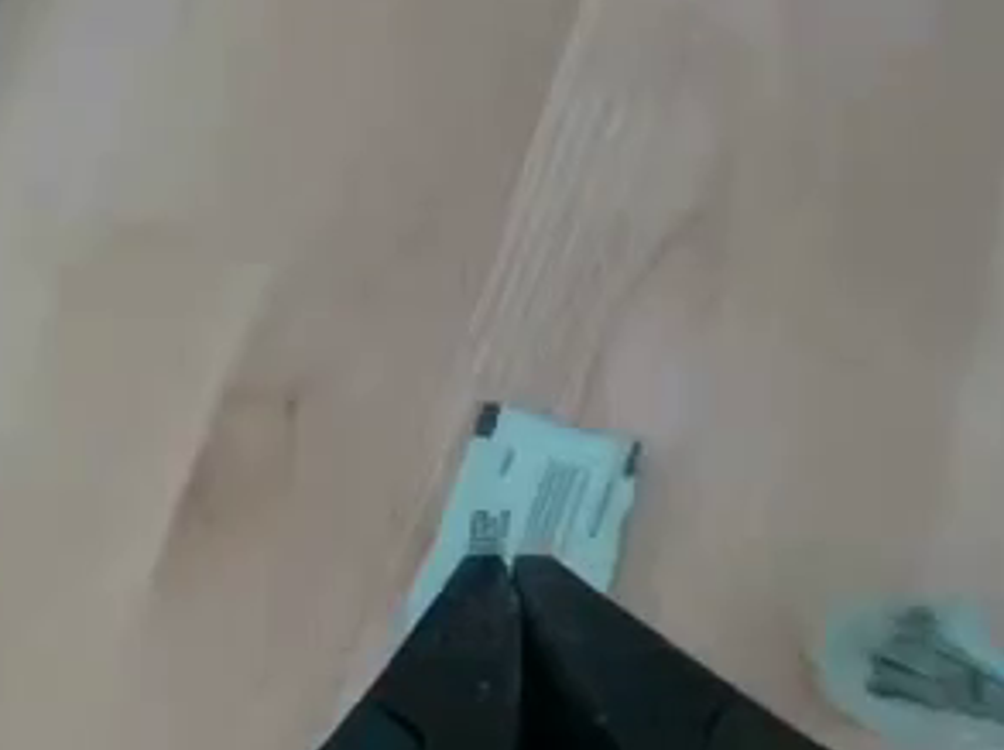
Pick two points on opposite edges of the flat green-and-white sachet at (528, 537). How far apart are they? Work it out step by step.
True size ≈ 3.3 cm
Endpoints: (444, 516), (613, 560)
Apparent size = √((613 - 444)² + (560 - 516)²) = 175 px
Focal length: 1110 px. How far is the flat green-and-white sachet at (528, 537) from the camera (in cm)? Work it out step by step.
Distance from the camera = focal length × true size / apparent size = 1110 × 3.3 / 175 = 20.9 cm
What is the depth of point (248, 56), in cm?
26.5
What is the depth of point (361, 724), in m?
0.07
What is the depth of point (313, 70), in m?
0.26
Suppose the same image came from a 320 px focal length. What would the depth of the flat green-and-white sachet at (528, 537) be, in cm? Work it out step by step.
Distance from the camera = focal length × true size / apparent size = 320 × 3.3 / 175 = 6.0 cm
